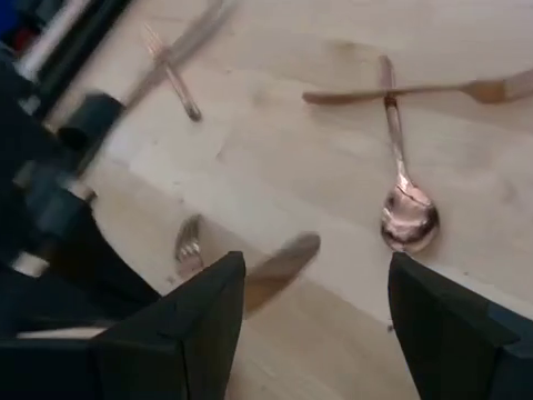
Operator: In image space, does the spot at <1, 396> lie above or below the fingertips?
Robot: below
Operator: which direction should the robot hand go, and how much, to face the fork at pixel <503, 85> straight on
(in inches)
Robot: right by 5.3 inches; up by 1.8 inches
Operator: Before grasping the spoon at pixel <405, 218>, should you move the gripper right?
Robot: yes
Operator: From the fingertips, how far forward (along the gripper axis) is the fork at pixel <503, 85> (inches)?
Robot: 5.9 inches
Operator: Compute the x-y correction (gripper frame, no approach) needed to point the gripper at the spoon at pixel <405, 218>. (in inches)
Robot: right by 2.7 inches; down by 1.3 inches
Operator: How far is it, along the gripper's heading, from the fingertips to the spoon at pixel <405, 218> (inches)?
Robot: 4.5 inches
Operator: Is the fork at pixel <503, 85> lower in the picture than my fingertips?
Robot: no
